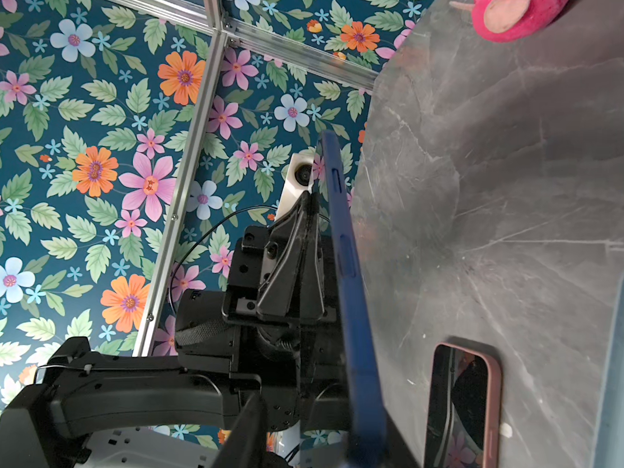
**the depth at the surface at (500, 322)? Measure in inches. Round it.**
10 in.

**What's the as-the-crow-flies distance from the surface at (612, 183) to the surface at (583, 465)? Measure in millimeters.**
They're about 156 mm apart.

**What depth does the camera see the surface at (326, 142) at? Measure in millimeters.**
Close to 139 mm.

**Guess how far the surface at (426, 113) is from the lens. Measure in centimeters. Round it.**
Somewhere near 44 cm.

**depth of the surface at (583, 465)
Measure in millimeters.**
Depth: 172 mm.

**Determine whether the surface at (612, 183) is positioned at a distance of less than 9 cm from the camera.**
No.

